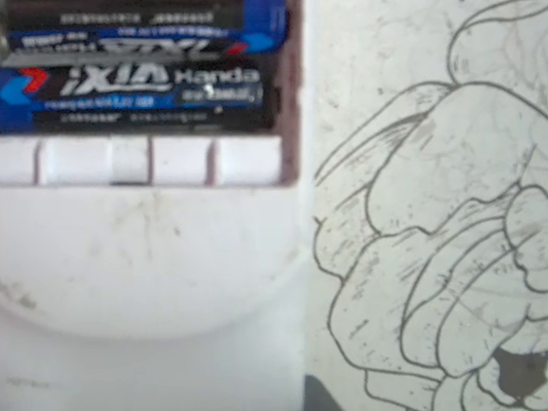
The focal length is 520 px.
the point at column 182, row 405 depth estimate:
85 mm
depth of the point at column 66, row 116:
74 mm
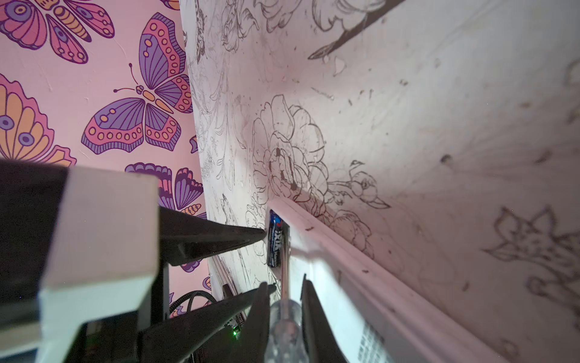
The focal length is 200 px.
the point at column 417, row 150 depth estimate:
73 mm
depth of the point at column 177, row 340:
100 mm
